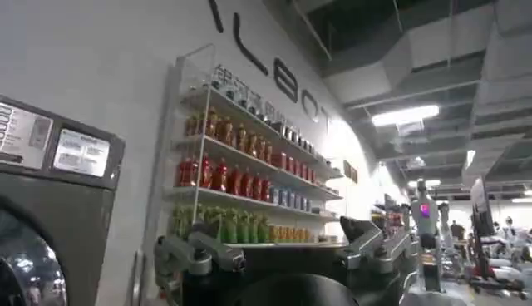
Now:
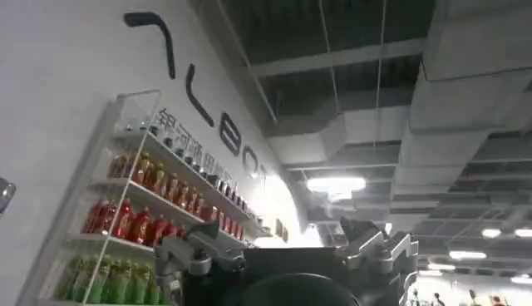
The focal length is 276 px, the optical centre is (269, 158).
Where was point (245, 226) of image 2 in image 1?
[315, 169]
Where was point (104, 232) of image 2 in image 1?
[193, 184]
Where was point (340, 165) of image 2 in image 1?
[408, 93]
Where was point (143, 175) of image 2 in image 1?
[214, 129]
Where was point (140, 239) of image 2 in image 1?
[223, 188]
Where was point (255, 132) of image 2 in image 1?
[311, 74]
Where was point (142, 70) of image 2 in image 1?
[192, 28]
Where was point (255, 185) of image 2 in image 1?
[318, 128]
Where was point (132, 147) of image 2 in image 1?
[199, 105]
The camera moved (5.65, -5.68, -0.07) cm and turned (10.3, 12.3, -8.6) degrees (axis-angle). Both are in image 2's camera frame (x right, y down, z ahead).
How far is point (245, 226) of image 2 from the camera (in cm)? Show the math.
Match in image 1: (315, 169)
Lens distortion: small
Without the rotation = (315, 169) rotated by (-10.3, -12.3, 8.6) degrees = (250, 222)
Shift in x = 250 − 245 = 5 px, too small to triangulate
Estimated depth ≈ 348.9 cm
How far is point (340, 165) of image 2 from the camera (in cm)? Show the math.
Match in image 1: (408, 93)
Lens distortion: small
Without the rotation = (408, 93) rotated by (-10.3, -12.3, 8.6) degrees = (342, 162)
Shift in y = 162 − 165 = -3 px, too small to triangulate
Estimated depth ≈ 596.0 cm
